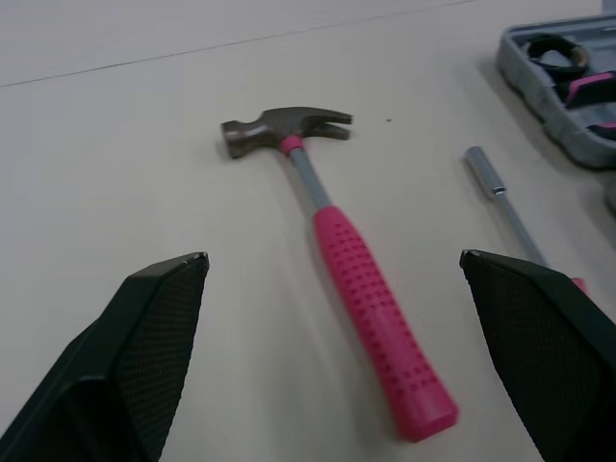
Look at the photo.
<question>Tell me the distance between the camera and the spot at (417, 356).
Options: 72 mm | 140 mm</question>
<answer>140 mm</answer>
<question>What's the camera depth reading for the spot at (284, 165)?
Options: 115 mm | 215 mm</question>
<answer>215 mm</answer>
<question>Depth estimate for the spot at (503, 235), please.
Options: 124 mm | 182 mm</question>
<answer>182 mm</answer>
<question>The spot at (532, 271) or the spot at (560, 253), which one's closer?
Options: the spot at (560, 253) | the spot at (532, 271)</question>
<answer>the spot at (532, 271)</answer>
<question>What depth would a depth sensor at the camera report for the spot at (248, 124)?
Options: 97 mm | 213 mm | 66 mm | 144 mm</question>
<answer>213 mm</answer>
